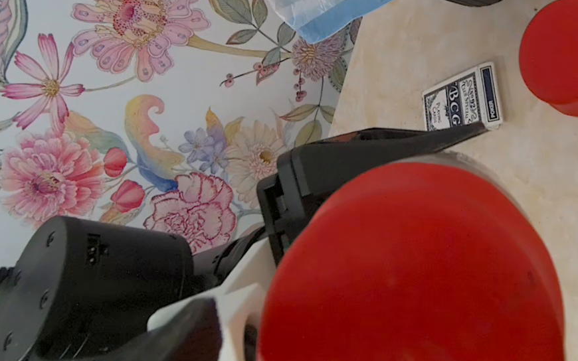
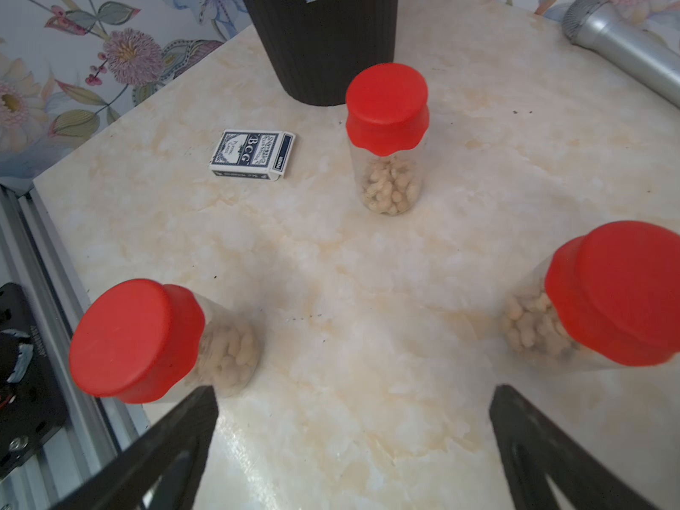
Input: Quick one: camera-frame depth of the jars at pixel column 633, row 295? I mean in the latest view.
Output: approximately 13.5 cm
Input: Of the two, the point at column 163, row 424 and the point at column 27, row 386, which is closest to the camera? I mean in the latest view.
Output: the point at column 163, row 424
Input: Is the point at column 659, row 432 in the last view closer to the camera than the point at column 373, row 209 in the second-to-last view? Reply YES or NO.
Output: NO
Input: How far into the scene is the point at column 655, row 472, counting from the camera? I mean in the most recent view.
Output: approximately 20.6 cm
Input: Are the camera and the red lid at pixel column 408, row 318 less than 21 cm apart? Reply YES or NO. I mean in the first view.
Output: YES
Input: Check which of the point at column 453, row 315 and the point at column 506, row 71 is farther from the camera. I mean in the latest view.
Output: the point at column 506, row 71
